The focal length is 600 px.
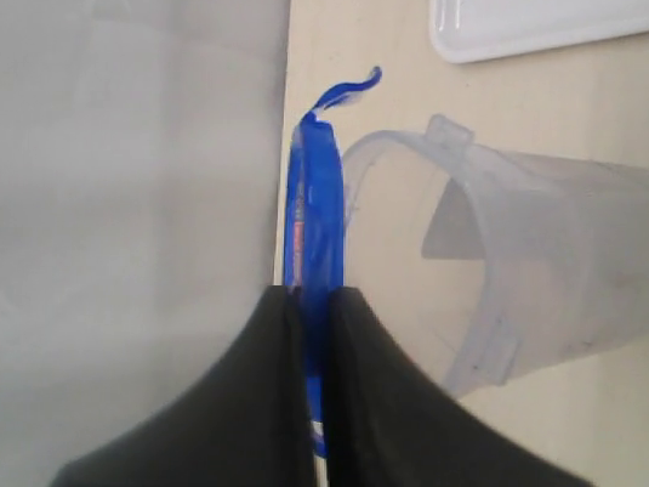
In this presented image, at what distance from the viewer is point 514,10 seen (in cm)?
33.1

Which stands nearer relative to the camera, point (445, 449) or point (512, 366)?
point (445, 449)

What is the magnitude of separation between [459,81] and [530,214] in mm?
220

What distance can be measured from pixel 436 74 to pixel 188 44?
237 mm

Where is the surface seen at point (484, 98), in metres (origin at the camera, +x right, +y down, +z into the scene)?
(0.097, -0.087, 0.356)

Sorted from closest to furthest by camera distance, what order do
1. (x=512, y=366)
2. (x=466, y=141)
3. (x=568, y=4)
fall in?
1. (x=512, y=366)
2. (x=568, y=4)
3. (x=466, y=141)

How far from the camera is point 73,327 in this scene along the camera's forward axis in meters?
0.50

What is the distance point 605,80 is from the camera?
11.43 inches

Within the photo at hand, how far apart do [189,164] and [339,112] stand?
0.472ft

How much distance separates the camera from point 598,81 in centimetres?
29.3

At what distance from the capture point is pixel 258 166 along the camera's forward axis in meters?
0.56

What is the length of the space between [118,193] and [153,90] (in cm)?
9.3

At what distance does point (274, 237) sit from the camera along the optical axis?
0.58m

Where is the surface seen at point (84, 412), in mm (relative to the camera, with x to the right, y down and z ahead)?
(-201, 140, 515)

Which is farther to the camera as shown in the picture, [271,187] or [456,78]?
[271,187]

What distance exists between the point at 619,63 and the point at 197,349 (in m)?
0.42

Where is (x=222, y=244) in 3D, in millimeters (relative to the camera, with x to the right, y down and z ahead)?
(-95, 1, 557)

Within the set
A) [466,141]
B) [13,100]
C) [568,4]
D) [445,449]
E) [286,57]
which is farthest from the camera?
[286,57]

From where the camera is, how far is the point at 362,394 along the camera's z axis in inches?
3.15

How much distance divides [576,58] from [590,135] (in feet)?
0.13

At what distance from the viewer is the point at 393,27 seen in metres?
0.43

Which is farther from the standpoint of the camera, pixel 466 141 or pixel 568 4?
pixel 466 141

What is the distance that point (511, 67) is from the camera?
33.8cm
